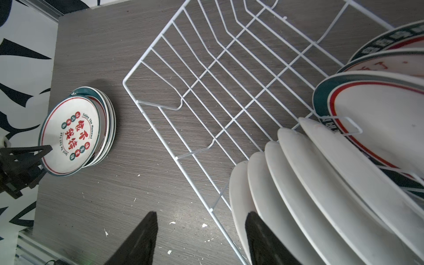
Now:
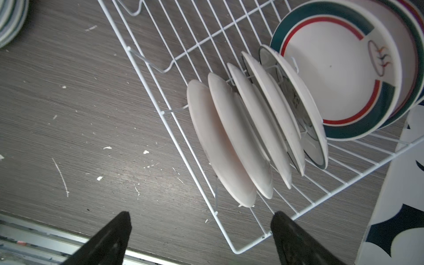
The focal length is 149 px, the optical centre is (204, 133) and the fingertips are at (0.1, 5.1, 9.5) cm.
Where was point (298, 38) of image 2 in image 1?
[346, 100]
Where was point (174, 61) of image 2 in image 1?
[214, 140]
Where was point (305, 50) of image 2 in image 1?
[363, 112]
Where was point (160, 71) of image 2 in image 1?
[204, 147]
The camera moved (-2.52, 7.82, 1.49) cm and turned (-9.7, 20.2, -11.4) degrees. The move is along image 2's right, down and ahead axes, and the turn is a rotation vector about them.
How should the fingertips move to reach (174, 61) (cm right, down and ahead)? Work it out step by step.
Match in image 1: (214, 140)
Lens distortion: small, but non-square pixels can throw off triangulation
Estimated depth ~ 28.4 cm
Right of the camera ~ -5.8 cm
Down from the camera ~ -12.8 cm
Offset = (right, down, depth) - fingertips = (-5.8, -12.8, 28.4) - (0.1, 5.1, 9.5) = (-5.9, -17.9, 18.9) cm
Would closing now pinch that exact spot? no
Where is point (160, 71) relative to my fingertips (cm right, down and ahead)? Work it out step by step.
Match in image 1: (204, 147)
Lens distortion: small, but non-square pixels can throw off triangulation
Estimated depth ~ 28.0 cm
Right of the camera ~ -8.2 cm
Down from the camera ~ -11.0 cm
Offset = (right, down, depth) - fingertips = (-8.2, -11.0, 28.0) - (0.1, 5.1, 9.5) = (-8.3, -16.1, 18.5) cm
Would closing now pinch that exact spot? no
